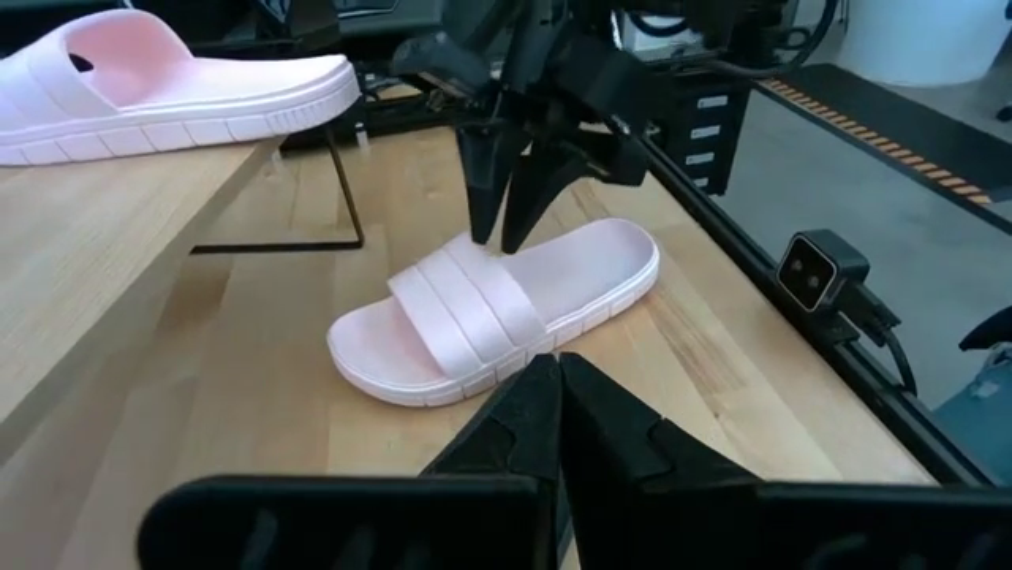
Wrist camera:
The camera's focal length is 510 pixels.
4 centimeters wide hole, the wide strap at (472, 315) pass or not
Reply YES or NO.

NO

